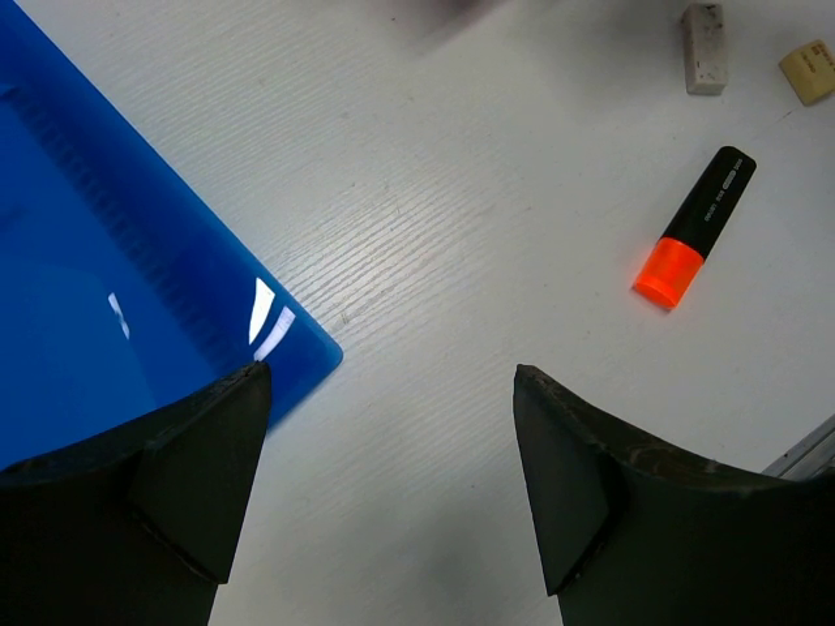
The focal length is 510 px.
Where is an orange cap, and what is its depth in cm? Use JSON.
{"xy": [673, 264], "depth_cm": 28.1}
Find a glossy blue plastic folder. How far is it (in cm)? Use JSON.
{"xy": [135, 303], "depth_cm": 26.4}
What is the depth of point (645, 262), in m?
0.297
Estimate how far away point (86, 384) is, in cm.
25.8
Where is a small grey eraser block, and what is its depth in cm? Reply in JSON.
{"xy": [714, 78], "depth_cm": 30.5}
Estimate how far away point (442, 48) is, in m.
0.311
